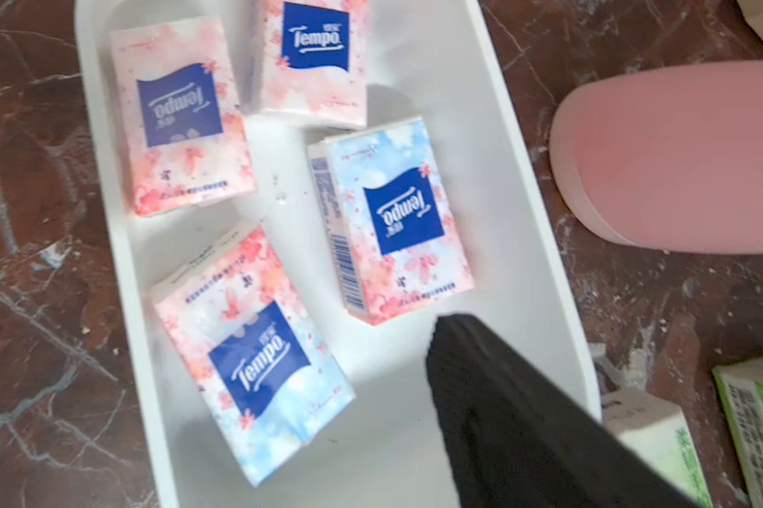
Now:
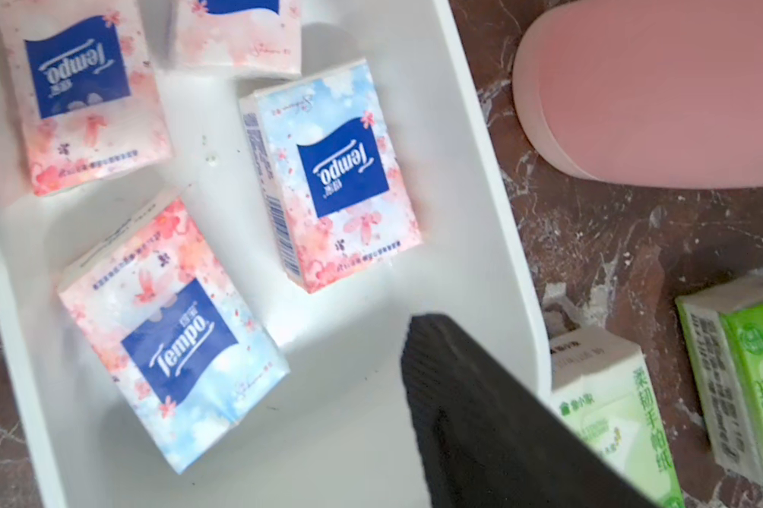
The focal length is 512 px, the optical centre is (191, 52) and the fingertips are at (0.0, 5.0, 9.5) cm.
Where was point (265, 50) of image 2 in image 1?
[337, 102]
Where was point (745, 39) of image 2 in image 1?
out of view
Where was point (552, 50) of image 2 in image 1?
[585, 121]
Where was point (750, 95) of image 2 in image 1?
out of view
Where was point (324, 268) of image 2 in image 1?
[387, 302]
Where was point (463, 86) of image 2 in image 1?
[515, 144]
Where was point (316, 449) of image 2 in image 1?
[376, 481]
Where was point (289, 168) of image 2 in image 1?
[355, 208]
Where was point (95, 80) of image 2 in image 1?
[194, 117]
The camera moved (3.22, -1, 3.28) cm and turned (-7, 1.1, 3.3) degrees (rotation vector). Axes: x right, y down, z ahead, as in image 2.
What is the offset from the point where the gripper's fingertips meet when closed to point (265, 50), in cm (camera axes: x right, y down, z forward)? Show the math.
Match in image 1: (337, 102)
Lens distortion: small
With the camera's turn undone = (337, 102) rotated by (7, -1.1, -3.3) degrees = (327, 31)
Shift in x = 327 - 265 = 62 px
Pixels from centre = 327 - 191 = 136 px
Depth = (focal length * move right - pixels from centre * move ahead) / shift = (512 * 3.22 - 136 * 3.28) / 62 = (1648.64 - 446.08) / 62 = 1202.56 / 62 = 19.4 cm
Right of the camera = (x - centre x) * depth / focal length = (265 - 191) * 19.4 / 512 = 2.8 cm
Down from the camera = (y - centre y) * depth / focal length = (50 - 52) * 19.4 / 512 = -0.1 cm
Offset = (right, down, depth) - fingertips = (2.8, -0.1, 19.4) - (0.0, 5.0, 9.5) = (2.8, -5.1, 9.9) cm
Between the fingers? no
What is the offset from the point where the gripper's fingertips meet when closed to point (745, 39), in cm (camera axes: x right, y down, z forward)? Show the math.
Match in image 1: out of view, so can't triangulate
Depth by eye ≈ 17.3 cm
Right of the camera = (x - centre x) * depth / focal length = (745 - 191) * 17.3 / 512 = 18.7 cm
Down from the camera = (y - centre y) * depth / focal length = (39 - 52) * 17.3 / 512 = -0.4 cm
Offset = (right, down, depth) - fingertips = (18.7, -0.4, 17.3) - (0.0, 5.0, 9.5) = (18.7, -5.4, 7.8) cm
Between the fingers? no
